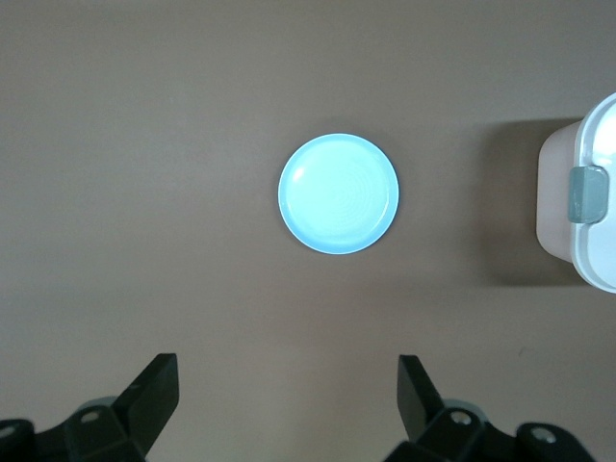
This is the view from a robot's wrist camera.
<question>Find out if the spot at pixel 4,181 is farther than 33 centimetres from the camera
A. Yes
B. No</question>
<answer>A</answer>
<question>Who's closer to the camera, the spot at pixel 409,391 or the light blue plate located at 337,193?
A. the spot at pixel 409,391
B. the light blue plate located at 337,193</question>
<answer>A</answer>
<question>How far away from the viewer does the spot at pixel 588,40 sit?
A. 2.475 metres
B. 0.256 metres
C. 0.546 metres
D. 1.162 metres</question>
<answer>C</answer>
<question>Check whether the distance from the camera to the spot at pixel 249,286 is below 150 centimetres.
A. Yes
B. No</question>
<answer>A</answer>
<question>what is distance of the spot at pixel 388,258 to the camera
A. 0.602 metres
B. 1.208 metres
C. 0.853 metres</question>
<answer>A</answer>
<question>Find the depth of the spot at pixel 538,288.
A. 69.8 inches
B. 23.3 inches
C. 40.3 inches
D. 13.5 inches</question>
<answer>B</answer>
